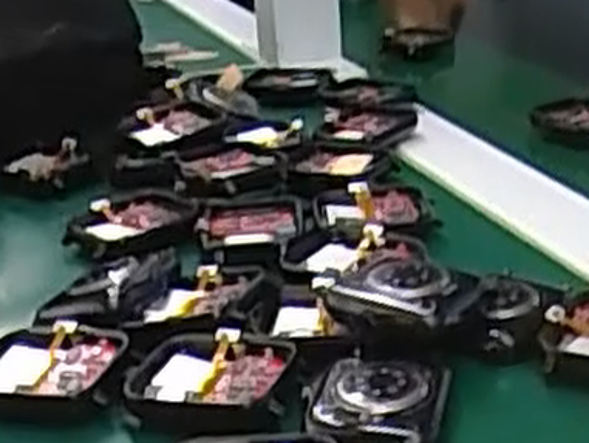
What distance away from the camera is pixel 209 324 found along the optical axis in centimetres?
34.9

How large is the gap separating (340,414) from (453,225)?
0.14m

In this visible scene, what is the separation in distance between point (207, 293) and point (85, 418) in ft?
0.21

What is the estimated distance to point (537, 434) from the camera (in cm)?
30.6

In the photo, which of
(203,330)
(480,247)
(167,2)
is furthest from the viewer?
(167,2)

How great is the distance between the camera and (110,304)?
37.0 centimetres

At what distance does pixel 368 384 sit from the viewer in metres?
0.32

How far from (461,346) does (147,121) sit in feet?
0.78

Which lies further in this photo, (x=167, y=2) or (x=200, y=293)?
(x=167, y=2)

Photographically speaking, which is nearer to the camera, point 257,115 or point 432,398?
point 432,398

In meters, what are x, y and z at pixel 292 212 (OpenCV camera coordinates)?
(-0.001, -0.003, 0.445)

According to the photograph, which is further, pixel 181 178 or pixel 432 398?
pixel 181 178

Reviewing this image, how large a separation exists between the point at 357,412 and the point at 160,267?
10.5 cm

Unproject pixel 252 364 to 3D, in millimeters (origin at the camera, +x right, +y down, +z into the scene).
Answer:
(-12, 40, 335)

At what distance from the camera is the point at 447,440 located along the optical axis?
11.92 inches

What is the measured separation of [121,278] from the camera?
379mm

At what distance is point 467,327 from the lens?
33.6 centimetres

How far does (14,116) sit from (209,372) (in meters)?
0.23

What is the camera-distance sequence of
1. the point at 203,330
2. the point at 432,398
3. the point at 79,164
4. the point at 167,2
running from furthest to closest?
the point at 167,2
the point at 79,164
the point at 203,330
the point at 432,398

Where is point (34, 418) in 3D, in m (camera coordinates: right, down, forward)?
(-0.072, 0.055, 0.334)

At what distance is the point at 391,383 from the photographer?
1.036 feet

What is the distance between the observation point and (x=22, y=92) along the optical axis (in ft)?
1.69

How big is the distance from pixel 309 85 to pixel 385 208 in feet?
0.64
